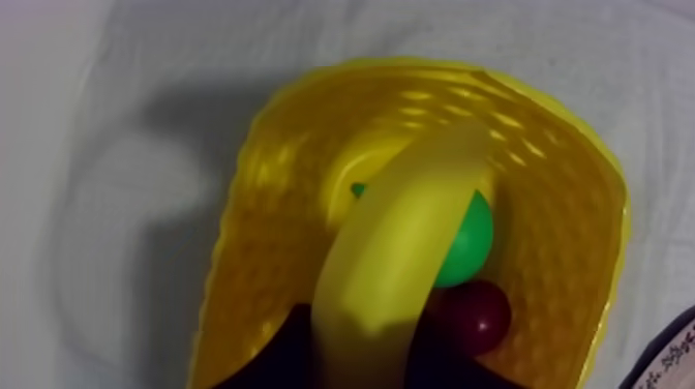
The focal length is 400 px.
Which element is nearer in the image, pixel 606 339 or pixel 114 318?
pixel 606 339

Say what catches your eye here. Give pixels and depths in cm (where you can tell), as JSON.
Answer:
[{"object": "green fruit", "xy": [467, 243], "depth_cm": 22.2}, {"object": "banana", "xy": [393, 259]}, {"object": "small red fruit", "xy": [478, 316], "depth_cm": 22.1}]

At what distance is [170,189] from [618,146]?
1.217 feet

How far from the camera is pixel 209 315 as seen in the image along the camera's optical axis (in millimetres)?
194

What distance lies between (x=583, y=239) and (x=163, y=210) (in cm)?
30.1

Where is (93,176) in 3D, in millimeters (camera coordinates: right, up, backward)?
(-233, 20, -315)

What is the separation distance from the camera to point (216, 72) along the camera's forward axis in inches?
12.07

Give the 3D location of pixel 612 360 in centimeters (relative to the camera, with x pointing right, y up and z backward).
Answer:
(22.1, -13.5, -25.9)

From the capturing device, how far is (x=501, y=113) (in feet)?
0.648

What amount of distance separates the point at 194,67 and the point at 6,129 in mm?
215

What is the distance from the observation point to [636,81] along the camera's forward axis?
27.0 centimetres

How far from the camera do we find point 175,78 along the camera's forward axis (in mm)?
310

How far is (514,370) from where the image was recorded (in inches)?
8.11

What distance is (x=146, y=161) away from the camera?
310 millimetres

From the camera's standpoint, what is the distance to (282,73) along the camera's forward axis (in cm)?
30.2

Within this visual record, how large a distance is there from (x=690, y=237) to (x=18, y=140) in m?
0.634

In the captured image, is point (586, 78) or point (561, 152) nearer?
point (561, 152)

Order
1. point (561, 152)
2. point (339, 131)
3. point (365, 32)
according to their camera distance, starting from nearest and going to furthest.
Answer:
point (561, 152), point (339, 131), point (365, 32)
